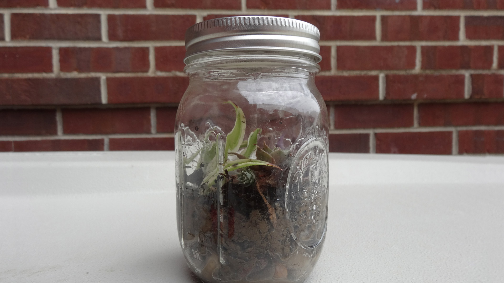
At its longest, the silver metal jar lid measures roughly 72 millimeters.
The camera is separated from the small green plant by 263 millimeters.
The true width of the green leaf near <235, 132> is 8 millimeters.
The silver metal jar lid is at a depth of 261 millimeters.
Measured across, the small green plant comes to 40 millimeters.
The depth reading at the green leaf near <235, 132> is 263 millimeters.
